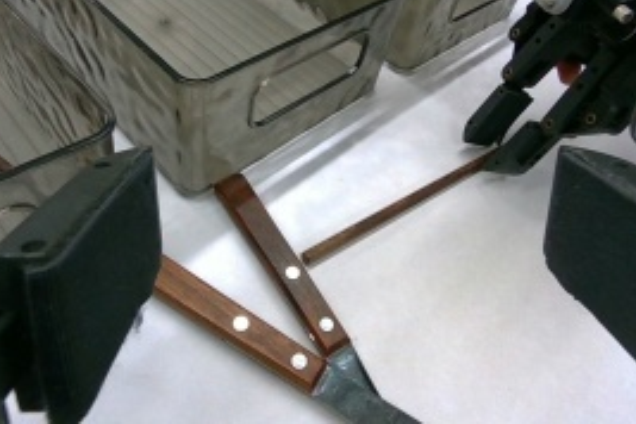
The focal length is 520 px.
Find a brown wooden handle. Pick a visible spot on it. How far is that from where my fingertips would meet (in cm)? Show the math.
Where the fingertips would meet: at (358, 173), depth ≈ 11.4 cm
Brown wooden handle: at (246, 208), depth ≈ 24.5 cm
Ahead = object depth - fingertip depth = 24.5 - 11.4 = 13.1 cm
Right of the fingertips ≈ -4.2 cm
Down from the fingertips ≈ 2.5 cm
Distance = √(ahead² + right² + down²) = √(13.1² + (-4.2)² + 2.5²) = 14.0 cm
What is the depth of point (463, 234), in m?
0.269
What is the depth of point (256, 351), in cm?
19.9
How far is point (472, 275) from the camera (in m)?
0.252
